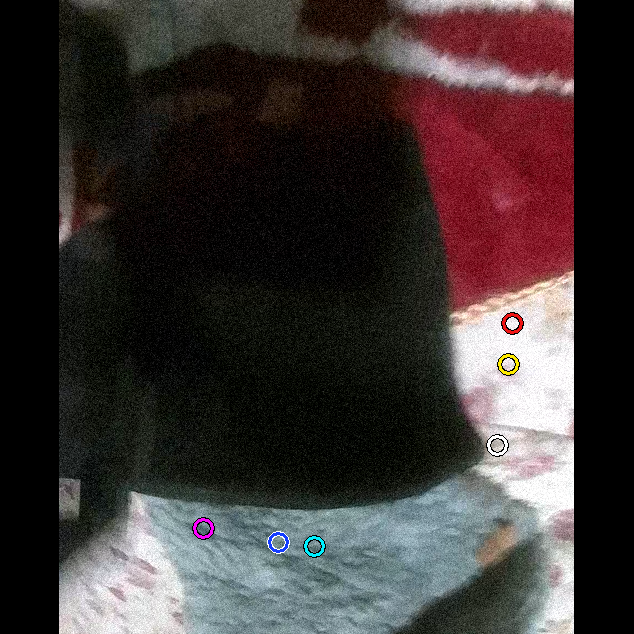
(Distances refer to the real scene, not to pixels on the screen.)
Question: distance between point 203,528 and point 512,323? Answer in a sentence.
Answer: Measured point to point, point 203,528 and point 512,323 are 16 centimetres apart.

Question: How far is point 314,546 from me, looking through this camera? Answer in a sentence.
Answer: The distance from the camera to point 314,546 is 13 centimetres.

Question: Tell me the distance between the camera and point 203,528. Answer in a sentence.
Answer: The z-distance from the camera to point 203,528 is 13 centimetres.

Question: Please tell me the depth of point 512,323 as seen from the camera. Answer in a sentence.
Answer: Point 512,323 sits 11 centimetres from the camera.

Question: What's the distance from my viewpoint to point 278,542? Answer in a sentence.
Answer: The depth at point 278,542 is 13 centimetres.

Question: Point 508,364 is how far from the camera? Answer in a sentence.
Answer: The camera's distance to point 508,364 comes out to 12 centimetres.

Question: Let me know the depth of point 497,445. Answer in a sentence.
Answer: Relative to the camera, point 497,445 sits at a depth of 12 centimetres.

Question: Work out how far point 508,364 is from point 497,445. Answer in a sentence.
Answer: The segment joining point 508,364 and point 497,445 has a length of 4 centimetres.

